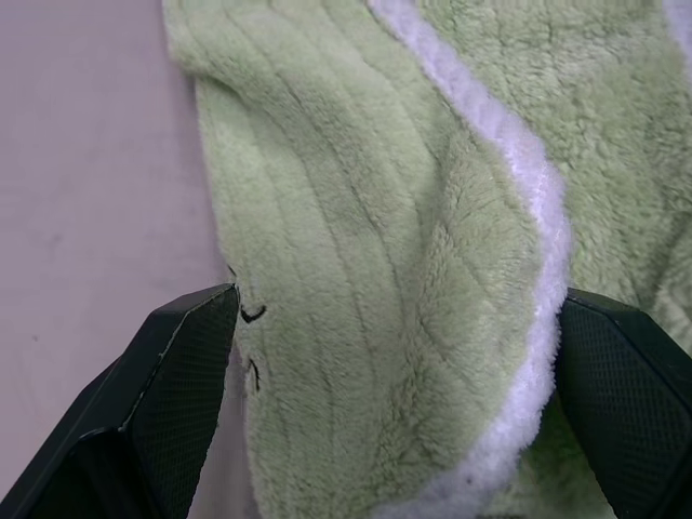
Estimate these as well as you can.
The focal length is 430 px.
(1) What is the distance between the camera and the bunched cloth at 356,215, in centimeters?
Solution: 10.8 cm
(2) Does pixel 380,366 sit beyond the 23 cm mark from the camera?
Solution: no
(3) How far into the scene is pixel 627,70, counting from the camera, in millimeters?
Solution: 98 mm
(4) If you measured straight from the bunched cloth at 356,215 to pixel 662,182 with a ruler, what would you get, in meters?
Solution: 0.067 m
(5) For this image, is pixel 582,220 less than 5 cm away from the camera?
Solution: no
